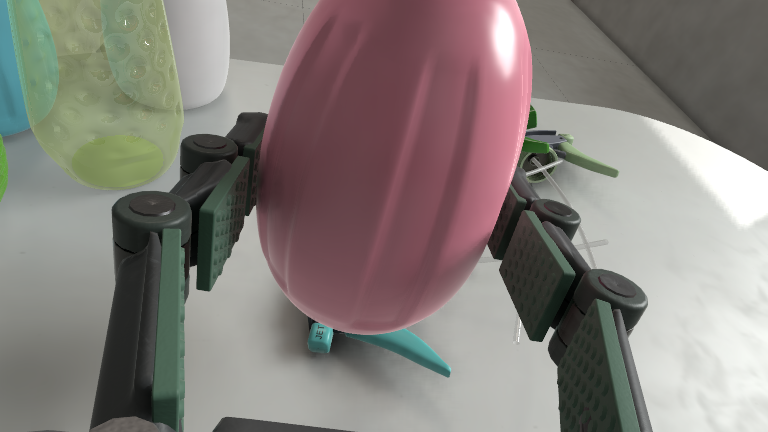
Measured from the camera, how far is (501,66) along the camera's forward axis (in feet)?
0.377

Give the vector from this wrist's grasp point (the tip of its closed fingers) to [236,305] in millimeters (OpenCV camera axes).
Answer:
(-77, 57, 84)

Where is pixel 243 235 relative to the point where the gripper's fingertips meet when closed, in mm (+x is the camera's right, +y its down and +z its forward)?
(-84, 22, 119)

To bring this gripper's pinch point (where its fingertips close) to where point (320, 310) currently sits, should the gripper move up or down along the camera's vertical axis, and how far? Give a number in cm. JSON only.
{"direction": "down", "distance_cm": 4.1}

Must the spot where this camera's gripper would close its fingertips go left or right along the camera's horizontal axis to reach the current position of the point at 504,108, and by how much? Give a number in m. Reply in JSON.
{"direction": "right", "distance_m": 0.031}

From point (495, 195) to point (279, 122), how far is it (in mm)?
64

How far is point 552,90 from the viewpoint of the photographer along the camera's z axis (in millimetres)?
1504

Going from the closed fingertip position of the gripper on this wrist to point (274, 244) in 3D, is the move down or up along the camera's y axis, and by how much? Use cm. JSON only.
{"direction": "down", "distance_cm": 1.9}

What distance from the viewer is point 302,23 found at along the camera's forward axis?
1423 mm

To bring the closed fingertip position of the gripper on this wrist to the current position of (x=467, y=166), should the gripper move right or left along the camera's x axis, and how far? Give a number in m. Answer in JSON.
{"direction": "right", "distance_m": 0.022}

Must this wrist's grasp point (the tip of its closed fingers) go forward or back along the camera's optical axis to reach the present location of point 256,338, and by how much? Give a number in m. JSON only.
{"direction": "forward", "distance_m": 0.074}

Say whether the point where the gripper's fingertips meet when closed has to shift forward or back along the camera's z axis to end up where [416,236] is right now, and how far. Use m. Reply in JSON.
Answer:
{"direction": "back", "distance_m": 0.038}

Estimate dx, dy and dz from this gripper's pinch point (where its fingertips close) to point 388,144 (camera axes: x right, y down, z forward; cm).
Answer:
(0.2, -0.7, -5.5)

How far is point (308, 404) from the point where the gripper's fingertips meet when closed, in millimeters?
119

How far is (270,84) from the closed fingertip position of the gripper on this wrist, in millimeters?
280

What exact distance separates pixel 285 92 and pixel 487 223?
0.224 ft

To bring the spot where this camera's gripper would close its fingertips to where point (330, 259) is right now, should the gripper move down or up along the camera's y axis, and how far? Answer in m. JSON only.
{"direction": "down", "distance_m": 0.022}

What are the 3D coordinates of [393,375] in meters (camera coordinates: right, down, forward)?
(0.005, 0.082, 0.247)

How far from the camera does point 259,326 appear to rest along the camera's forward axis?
24.9 cm

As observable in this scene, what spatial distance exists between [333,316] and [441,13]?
9.8 cm
